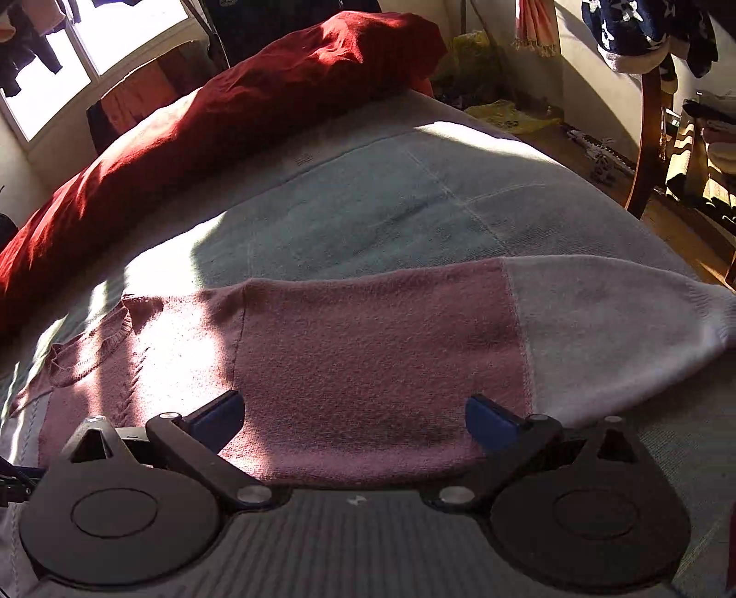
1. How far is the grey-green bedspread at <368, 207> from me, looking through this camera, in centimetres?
30.4 cm.
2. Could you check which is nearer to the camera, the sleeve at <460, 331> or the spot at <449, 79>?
That would be the sleeve at <460, 331>.
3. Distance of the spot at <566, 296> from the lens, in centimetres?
Approximately 18.3 cm.
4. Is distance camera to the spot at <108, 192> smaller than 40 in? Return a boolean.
true
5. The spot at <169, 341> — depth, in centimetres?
It's 26.2 cm away.
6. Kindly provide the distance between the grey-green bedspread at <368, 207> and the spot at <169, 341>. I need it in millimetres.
Just about 214 mm.
